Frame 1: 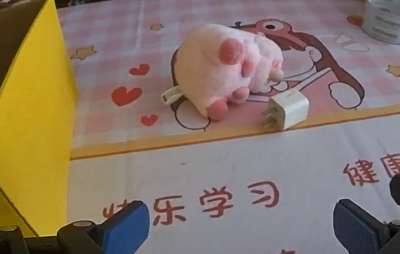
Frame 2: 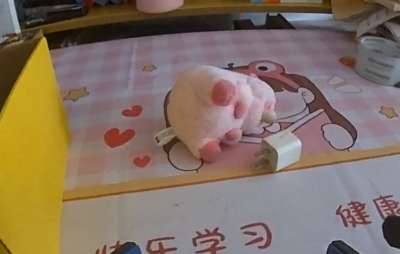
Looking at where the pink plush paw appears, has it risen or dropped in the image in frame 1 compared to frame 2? risen
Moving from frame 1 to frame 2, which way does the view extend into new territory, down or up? up
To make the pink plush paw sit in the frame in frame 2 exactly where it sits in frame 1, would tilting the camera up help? no
